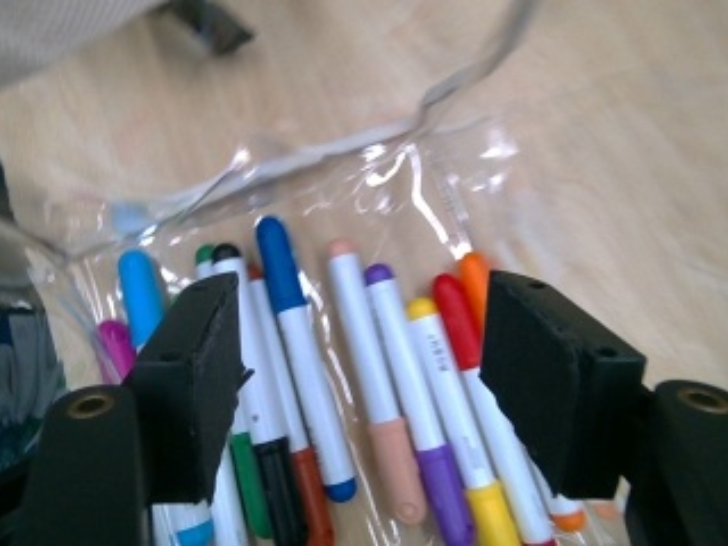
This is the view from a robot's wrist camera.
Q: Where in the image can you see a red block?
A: This photo doesn't show any red block.
